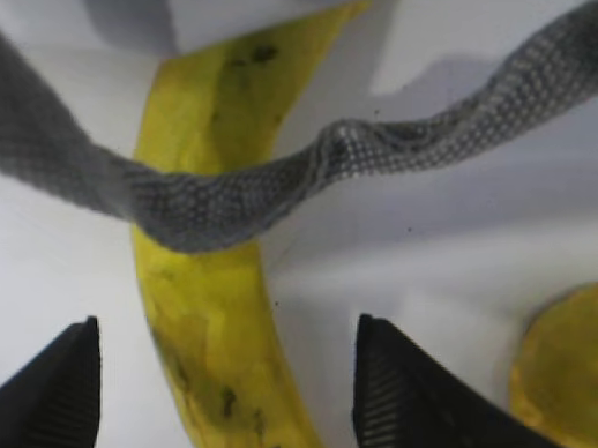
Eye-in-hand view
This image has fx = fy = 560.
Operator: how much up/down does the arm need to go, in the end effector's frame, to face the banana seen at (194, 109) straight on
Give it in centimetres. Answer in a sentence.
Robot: Seen from the wrist camera, the banana seen at (194, 109) sits off the gripper axis vertically, at 4 cm up.
